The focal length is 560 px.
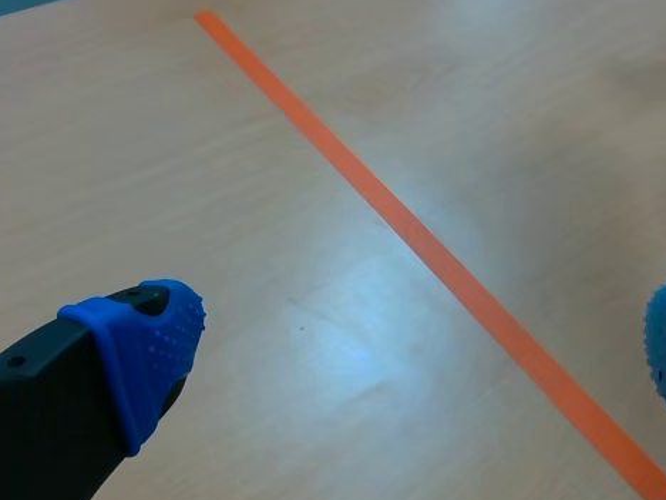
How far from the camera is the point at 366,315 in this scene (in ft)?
1.115

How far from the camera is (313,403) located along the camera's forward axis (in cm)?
30.7

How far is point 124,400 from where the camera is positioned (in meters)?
0.092

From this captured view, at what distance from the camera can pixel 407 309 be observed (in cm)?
34.1

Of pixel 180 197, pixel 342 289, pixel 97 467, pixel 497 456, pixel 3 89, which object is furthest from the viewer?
pixel 3 89

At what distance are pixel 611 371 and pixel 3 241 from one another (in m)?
0.393

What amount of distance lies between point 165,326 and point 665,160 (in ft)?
1.429

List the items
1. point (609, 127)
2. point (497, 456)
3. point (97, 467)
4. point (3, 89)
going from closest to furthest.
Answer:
1. point (97, 467)
2. point (497, 456)
3. point (609, 127)
4. point (3, 89)

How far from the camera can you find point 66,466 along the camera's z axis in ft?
0.267

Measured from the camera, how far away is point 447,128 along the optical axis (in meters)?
0.442

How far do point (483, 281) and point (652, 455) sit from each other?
138mm

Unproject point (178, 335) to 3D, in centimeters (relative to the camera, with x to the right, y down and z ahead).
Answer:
(-2.8, 1.6, 10.5)

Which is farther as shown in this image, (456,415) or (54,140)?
(54,140)

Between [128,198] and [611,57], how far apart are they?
430 mm

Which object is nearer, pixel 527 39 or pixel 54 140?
pixel 54 140

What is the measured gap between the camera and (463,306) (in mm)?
341

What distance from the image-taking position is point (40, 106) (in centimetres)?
46.8

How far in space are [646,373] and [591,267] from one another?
7.9 cm

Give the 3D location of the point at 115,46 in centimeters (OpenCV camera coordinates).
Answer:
(-18.9, -17.8, 51.6)

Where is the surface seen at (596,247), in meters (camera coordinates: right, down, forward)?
(0.180, -0.002, 0.367)

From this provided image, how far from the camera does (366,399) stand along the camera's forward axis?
307mm

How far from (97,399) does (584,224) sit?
363 millimetres

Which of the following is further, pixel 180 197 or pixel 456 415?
pixel 180 197
